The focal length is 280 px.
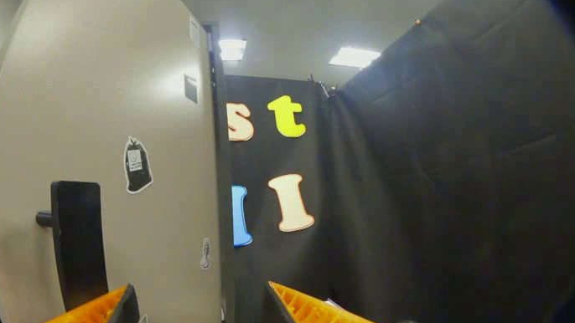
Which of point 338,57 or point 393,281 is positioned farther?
point 338,57

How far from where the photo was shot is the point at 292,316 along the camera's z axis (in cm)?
10.9

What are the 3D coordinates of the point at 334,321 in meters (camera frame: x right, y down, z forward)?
(0.028, 0.078, 0.100)

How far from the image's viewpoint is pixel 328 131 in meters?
1.386

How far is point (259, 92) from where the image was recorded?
1.385m

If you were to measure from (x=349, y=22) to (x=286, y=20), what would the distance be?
67.3 centimetres

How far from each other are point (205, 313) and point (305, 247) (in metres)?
0.849

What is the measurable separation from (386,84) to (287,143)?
0.572 metres

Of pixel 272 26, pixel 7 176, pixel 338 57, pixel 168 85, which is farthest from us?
pixel 338 57

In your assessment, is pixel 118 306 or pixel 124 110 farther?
pixel 124 110

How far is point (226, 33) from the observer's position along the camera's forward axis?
2494 millimetres

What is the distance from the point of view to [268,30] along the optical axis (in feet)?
8.219

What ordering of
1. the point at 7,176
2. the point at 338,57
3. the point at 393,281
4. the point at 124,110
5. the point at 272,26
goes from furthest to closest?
the point at 338,57 > the point at 272,26 > the point at 393,281 > the point at 124,110 > the point at 7,176

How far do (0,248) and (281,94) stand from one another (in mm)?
1440

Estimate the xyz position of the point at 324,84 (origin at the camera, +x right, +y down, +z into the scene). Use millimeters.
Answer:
(249, -512, 1568)

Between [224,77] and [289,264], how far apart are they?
91.9 cm

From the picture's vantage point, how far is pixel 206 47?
1.433ft

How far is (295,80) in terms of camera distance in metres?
1.513

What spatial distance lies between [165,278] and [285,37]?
2.908m

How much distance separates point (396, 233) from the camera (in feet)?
3.098

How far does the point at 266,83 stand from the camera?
1.431m

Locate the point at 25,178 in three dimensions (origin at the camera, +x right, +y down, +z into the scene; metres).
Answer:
(-0.138, 0.010, 0.093)
